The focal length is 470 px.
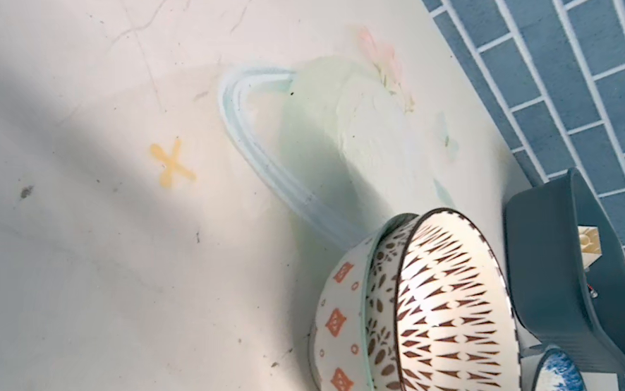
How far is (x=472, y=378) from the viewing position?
0.828ft

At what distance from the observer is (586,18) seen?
0.52 meters

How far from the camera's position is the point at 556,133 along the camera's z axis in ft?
2.05

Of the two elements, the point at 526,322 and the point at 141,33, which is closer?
the point at 141,33

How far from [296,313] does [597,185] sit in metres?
0.58

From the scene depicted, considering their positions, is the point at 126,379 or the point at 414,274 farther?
the point at 414,274

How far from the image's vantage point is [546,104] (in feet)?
1.96

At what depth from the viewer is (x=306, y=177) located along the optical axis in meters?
0.27

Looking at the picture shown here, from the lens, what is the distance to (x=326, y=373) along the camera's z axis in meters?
0.19

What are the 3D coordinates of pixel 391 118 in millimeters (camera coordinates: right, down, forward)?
(57, -52, 382)

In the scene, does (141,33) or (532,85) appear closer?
(141,33)

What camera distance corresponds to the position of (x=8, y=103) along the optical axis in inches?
5.95

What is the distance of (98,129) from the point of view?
0.577 feet

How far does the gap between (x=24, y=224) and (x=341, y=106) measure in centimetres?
22.1

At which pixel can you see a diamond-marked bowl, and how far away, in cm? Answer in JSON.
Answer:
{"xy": [341, 381], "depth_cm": 18.7}

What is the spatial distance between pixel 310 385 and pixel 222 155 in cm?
11.6

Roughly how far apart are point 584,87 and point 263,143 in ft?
1.51

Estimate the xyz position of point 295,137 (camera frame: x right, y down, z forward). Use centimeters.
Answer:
(-1.2, -2.9, 27.5)
